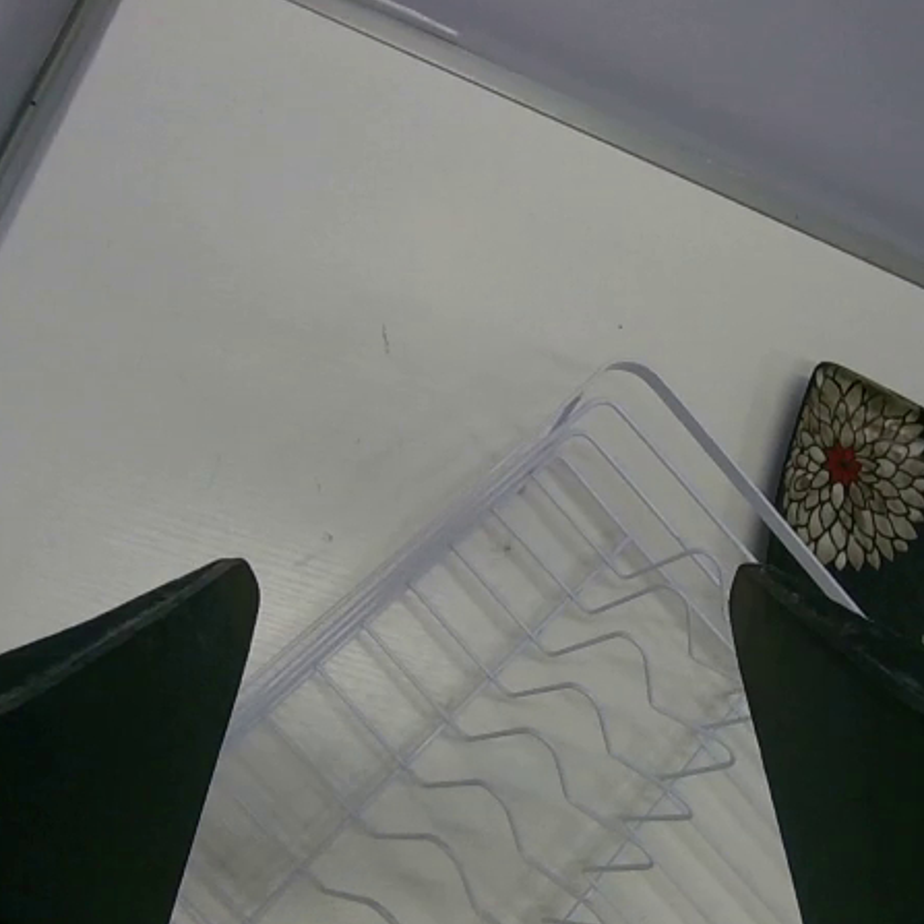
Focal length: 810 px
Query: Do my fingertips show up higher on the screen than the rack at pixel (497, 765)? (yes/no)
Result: Yes.
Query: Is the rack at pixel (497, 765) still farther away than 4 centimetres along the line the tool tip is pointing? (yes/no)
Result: Yes.
